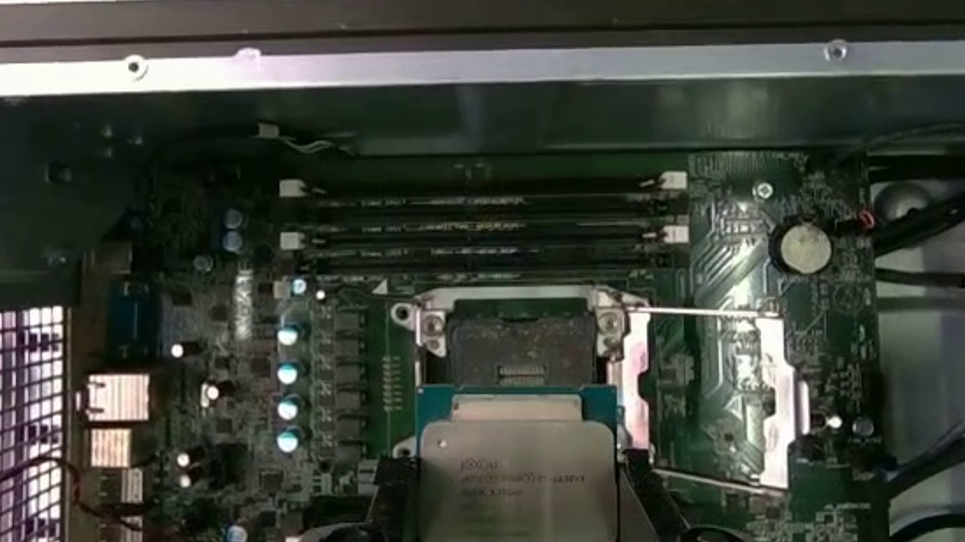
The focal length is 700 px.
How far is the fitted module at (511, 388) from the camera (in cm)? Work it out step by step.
Real span ≈ 28.3 cm
Edge pixels: (153, 388), (879, 388)
Span in the image = 879 - 153 = 726 px
Distance from the camera = focal length · real span / span in the image = 700 · 28.3 / 726 = 27.3 cm
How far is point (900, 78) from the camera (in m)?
0.137
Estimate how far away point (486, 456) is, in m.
0.152
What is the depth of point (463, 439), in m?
0.152
